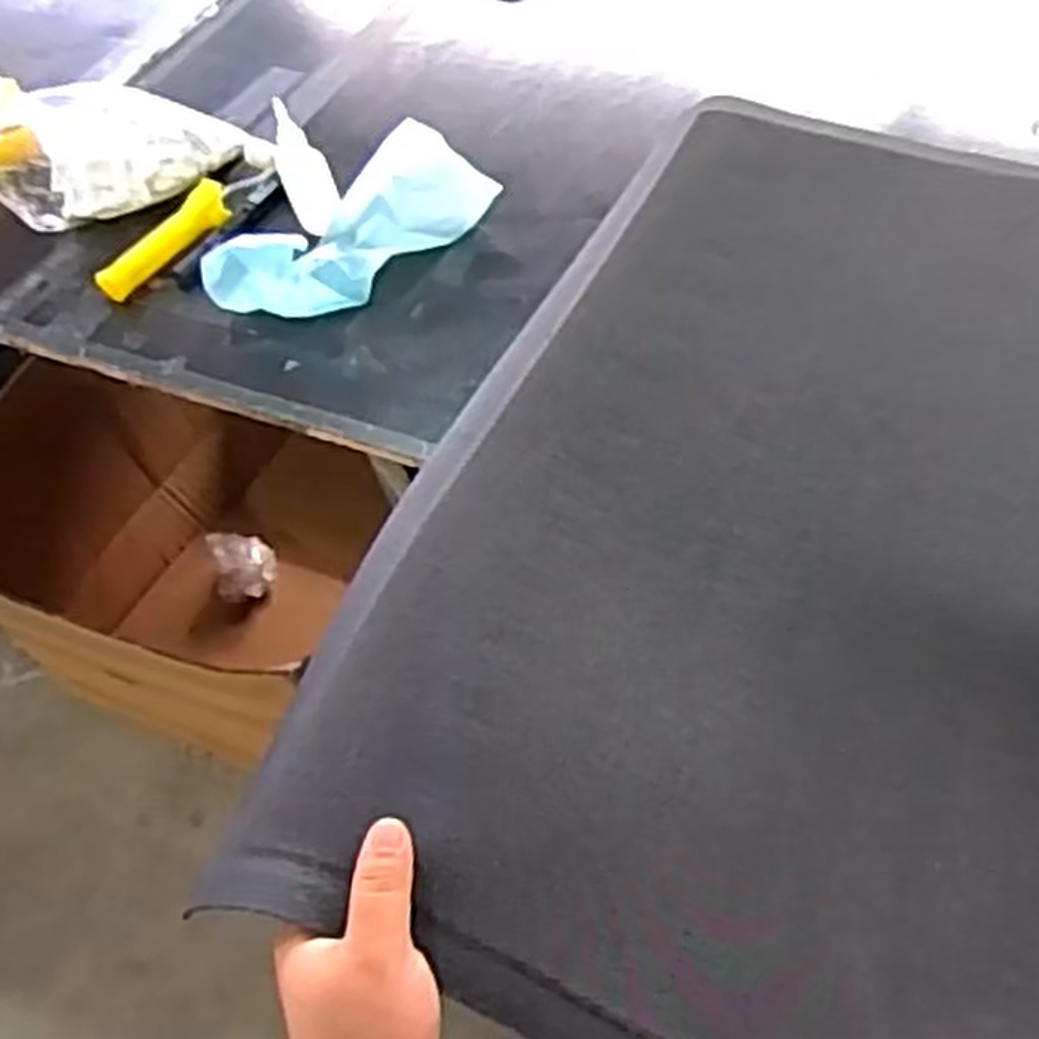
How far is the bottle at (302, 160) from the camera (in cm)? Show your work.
Opposite edges: (273, 98), (330, 229)
Actual span across the view ≈ 11.9 cm
Apparent span = √((330 - 273)² + (229 - 98)²) = 143 px
Focal length ≈ 1090 px
Distance from the camera = focal length · actual span / apparent span = 1090 · 11.9 / 143 = 90.7 cm
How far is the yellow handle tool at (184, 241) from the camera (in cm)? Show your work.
Opposite edges: (97, 289), (274, 167)
Actual span across the view ≈ 18.7 cm
Apparent span = √((274 - 97)² + (289 - 167)²) = 215 px
Distance from the camera = focal length · actual span / apparent span = 1090 · 18.7 / 215 = 94.8 cm
